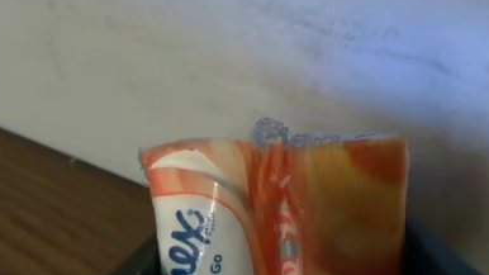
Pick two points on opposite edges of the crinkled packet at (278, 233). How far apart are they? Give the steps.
Physical size ≈ 4.6 cm
Opposite edges: (158, 234), (404, 232)
Size in the image = sqrt((404 - 158)^2 + (234 - 232)^2) = 246 px
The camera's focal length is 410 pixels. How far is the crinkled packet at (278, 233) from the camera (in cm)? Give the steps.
Distance from the camera = focal length * physical size / size in the image = 410 * 4.6 / 246 = 7.7 cm
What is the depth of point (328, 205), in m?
0.075
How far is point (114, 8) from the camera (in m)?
0.163
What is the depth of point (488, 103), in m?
0.131
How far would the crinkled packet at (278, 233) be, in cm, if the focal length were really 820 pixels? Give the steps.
Distance from the camera = focal length * physical size / size in the image = 820 * 4.6 / 246 = 15.3 cm
